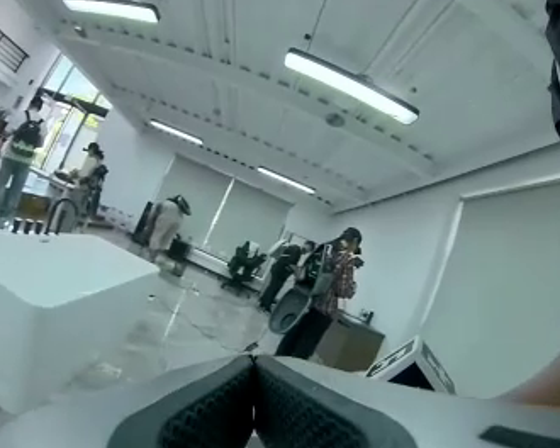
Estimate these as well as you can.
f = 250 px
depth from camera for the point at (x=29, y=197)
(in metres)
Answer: 3.00 metres
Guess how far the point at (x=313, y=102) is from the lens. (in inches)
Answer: 110 inches
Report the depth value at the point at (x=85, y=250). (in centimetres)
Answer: 150 centimetres
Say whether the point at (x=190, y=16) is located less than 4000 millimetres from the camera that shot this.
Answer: Yes
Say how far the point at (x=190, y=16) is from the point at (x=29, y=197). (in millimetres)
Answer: 3645 millimetres
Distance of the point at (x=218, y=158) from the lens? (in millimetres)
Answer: 4919 millimetres
